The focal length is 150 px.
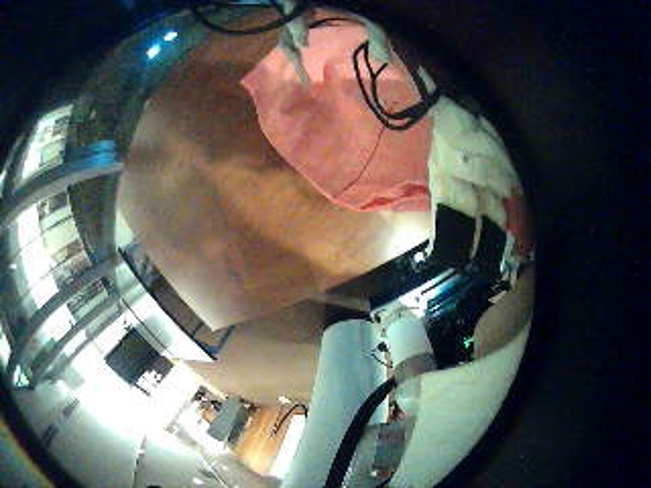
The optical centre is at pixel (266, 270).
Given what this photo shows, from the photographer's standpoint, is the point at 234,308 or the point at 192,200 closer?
the point at 192,200

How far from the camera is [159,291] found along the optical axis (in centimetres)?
218.0

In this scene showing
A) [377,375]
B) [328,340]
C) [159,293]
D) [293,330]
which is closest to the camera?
[377,375]

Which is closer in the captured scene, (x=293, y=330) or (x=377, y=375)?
(x=377, y=375)

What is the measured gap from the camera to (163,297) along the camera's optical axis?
2231 millimetres

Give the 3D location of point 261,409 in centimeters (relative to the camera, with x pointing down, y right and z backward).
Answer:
(468.7, -11.0, -396.7)

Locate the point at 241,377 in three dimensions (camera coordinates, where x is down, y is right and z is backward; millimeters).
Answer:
(2356, -520, -2911)

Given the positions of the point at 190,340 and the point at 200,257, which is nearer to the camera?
the point at 200,257

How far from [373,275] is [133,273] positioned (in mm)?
1413

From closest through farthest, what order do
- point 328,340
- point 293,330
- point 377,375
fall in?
point 377,375 → point 328,340 → point 293,330

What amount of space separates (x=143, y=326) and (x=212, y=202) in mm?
1557

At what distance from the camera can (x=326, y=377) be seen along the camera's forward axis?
79.4cm

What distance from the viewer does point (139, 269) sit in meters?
1.450

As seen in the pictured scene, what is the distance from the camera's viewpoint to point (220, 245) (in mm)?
304

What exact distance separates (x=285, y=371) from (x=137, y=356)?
4187 mm

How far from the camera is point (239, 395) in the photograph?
13.743 ft

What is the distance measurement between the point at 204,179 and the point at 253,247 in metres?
0.157

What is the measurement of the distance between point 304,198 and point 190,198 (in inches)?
8.83

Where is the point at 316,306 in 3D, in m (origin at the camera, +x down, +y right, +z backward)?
(0.299, 0.433, -1.224)

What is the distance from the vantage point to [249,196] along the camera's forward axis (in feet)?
0.767

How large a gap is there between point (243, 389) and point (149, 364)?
2.894m

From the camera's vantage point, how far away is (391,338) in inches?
10.33

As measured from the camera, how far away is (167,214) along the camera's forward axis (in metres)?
0.318
